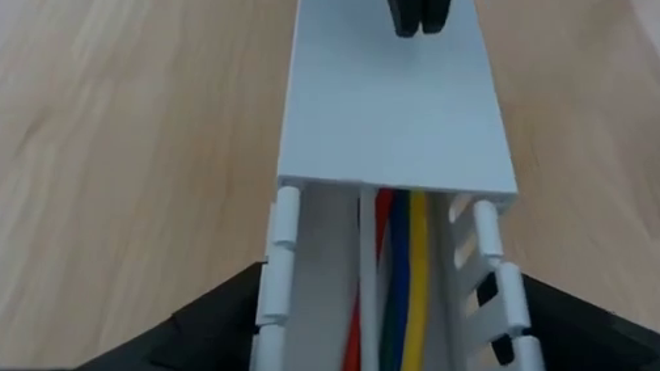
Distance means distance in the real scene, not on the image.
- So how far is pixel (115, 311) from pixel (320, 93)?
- Roughly 8.3cm
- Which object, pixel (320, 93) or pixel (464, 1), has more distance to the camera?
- Pixel (464, 1)
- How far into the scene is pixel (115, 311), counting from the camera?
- Roughly 11.8cm
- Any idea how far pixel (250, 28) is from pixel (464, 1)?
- Roughly 9.6cm
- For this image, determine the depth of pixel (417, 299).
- Roughly 11.3cm
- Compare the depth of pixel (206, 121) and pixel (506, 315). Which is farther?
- Pixel (206, 121)
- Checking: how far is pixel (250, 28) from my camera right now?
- Roughly 18.8cm
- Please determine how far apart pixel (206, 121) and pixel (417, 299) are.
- Roughly 9.8cm
